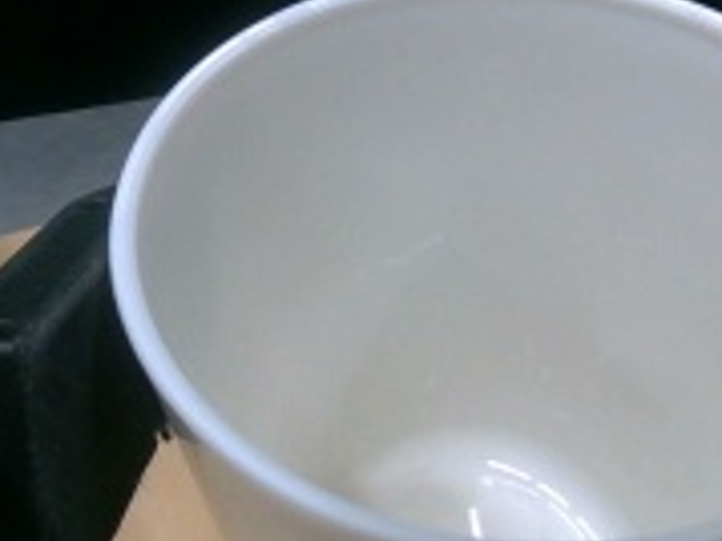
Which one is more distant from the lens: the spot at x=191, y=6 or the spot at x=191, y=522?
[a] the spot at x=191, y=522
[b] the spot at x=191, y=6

[b] the spot at x=191, y=6

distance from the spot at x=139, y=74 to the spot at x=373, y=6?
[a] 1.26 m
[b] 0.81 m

[b] 0.81 m

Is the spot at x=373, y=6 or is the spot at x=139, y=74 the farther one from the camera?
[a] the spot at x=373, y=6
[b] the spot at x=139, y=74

[b] the spot at x=139, y=74

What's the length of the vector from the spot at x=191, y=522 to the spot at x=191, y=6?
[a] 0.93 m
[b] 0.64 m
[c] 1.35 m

[b] 0.64 m

